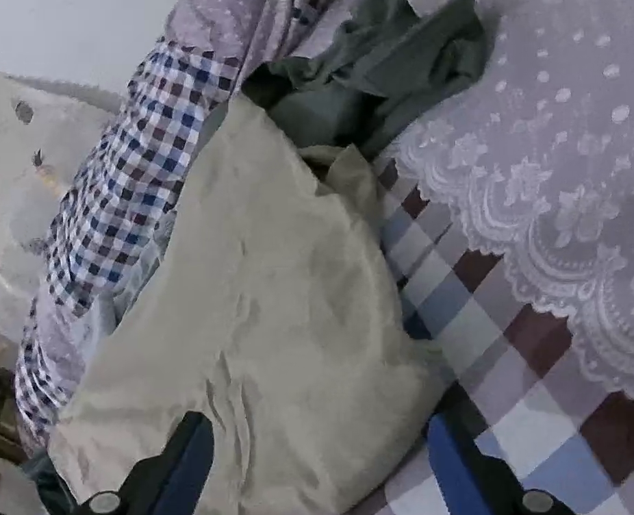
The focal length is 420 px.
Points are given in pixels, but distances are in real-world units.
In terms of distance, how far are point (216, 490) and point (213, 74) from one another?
2.362 feet

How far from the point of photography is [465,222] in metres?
0.192

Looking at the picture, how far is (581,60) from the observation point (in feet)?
0.572

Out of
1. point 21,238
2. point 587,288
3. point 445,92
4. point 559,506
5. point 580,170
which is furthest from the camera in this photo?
point 21,238

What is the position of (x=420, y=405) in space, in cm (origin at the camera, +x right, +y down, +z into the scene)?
(3.9, 5.4, 14.6)

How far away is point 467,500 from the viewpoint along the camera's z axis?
0.248 feet

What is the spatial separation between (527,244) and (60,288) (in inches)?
37.98

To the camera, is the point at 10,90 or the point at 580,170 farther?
the point at 10,90

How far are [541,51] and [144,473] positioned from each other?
11.48 inches

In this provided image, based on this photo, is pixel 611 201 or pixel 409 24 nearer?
pixel 611 201

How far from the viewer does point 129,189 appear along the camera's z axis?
31.16 inches

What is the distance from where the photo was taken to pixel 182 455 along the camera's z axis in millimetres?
88

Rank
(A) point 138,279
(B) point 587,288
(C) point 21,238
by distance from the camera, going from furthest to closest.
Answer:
(C) point 21,238 → (A) point 138,279 → (B) point 587,288

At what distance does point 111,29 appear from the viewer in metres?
0.996

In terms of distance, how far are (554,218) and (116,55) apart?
1.269 m

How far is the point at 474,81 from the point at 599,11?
0.106 m

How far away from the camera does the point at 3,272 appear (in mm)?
1238

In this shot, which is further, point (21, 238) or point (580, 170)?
point (21, 238)

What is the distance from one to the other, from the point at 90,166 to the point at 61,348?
0.472 meters

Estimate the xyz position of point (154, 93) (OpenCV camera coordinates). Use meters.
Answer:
(-0.326, -0.340, 0.766)

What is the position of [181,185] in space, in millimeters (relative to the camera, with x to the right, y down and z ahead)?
(-272, -148, 812)

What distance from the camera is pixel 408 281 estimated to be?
21.0 centimetres

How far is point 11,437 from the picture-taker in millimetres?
1242
